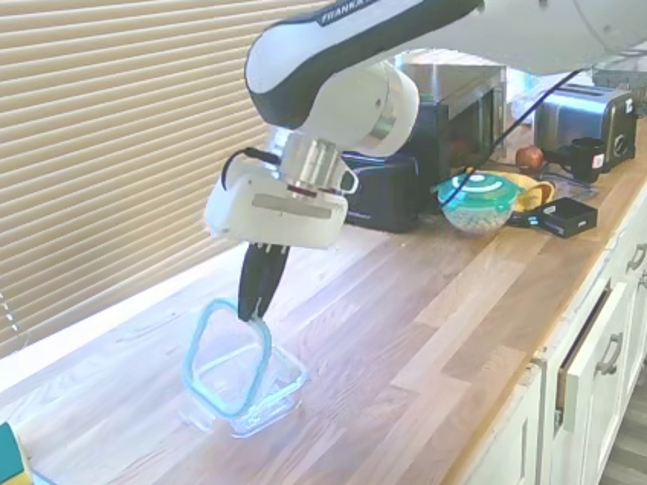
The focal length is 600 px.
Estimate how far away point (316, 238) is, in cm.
74.4
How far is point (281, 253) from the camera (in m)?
0.71
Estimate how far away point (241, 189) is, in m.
0.61
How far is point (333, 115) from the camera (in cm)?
55.4
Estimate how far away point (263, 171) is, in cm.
63.2
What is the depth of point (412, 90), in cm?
61.0
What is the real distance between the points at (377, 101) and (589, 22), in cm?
21.7
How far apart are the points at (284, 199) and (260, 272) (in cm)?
9.0
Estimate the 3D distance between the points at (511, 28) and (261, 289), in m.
0.41
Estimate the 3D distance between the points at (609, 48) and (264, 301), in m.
0.47
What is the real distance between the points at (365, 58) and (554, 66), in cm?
15.0
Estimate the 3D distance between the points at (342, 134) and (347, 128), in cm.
1.0
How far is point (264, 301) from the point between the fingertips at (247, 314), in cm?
2.6
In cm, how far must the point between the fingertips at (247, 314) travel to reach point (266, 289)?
4.0
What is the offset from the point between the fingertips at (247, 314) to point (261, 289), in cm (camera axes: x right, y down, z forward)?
2.0, -3.2, -1.4
